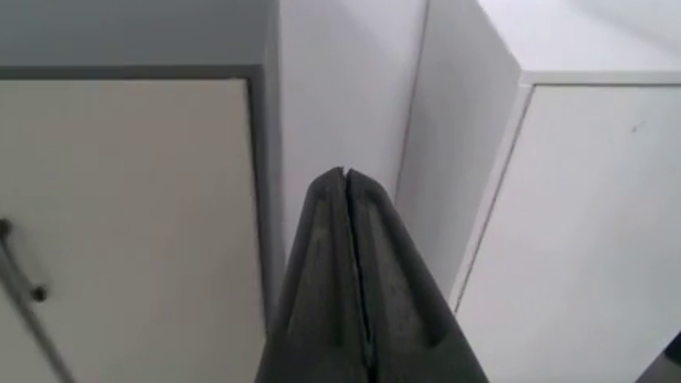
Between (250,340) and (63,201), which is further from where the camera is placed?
(250,340)

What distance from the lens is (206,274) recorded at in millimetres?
517

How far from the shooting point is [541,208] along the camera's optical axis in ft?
1.585

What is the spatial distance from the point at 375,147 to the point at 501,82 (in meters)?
0.370

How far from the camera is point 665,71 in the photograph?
0.405 meters

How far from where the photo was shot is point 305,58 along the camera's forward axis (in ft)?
2.272

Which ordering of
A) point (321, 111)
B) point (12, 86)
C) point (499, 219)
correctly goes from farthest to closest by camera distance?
point (321, 111) > point (499, 219) > point (12, 86)

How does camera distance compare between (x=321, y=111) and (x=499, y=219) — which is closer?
(x=499, y=219)

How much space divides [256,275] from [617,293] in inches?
14.96

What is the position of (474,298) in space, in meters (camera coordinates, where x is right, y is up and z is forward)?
(0.141, -0.115, 0.566)

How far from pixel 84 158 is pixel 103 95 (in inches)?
2.56

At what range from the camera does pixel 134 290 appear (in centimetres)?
52.5

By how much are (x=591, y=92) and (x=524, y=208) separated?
0.118 meters

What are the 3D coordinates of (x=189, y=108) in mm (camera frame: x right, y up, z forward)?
(-116, 63, 393)

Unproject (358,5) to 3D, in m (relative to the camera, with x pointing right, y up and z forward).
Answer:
(0.020, 0.228, 0.653)

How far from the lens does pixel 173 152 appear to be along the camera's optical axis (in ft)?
1.366

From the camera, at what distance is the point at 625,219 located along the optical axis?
1.632 ft

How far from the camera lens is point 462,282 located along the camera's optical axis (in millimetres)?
548

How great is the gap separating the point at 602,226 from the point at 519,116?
0.162 m

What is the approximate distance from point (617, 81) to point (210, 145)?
1.029ft

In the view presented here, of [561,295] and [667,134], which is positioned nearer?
[667,134]

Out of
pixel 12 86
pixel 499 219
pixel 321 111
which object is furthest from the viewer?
pixel 321 111

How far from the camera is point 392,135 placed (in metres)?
0.780
